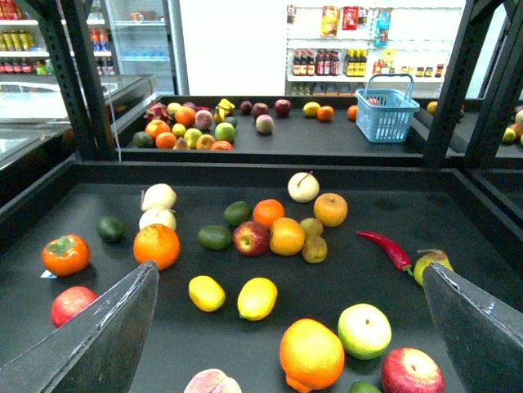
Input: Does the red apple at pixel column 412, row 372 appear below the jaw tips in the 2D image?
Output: yes
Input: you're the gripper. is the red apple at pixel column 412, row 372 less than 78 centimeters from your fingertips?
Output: yes
